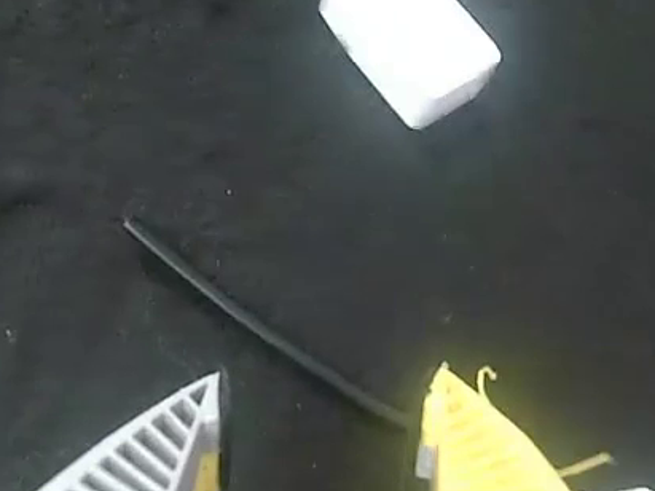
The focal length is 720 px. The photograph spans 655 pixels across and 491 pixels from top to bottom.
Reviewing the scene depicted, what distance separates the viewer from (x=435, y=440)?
10.7 centimetres

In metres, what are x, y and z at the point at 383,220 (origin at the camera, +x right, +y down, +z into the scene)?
(0.015, -0.007, 0.199)

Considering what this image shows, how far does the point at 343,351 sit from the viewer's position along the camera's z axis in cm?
18.2

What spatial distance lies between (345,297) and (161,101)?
2.86 inches

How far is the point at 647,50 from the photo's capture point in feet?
0.806

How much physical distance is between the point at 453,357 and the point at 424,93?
0.071 meters

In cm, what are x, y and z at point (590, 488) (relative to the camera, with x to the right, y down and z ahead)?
(6.6, 6.1, 18.3)

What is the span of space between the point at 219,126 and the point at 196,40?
28 millimetres

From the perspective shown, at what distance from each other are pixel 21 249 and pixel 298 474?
8.6 cm

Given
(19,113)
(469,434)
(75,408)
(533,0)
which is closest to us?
(469,434)

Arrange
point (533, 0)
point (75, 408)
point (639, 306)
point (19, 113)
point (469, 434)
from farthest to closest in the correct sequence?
point (533, 0) → point (639, 306) → point (19, 113) → point (75, 408) → point (469, 434)

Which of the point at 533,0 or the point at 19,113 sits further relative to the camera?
the point at 533,0

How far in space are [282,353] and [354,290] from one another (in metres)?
0.026

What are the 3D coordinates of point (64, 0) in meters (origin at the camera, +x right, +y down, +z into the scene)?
(-0.073, -0.067, 0.202)

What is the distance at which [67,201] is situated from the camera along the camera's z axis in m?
0.180

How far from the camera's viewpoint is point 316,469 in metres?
0.170

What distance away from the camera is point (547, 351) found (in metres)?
0.195

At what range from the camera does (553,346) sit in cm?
19.6

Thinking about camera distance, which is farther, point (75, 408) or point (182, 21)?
point (182, 21)

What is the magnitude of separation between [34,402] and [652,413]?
0.157 meters

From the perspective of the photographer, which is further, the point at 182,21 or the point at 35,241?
the point at 182,21

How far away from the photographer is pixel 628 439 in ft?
0.627

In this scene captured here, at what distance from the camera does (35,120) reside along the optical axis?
187mm
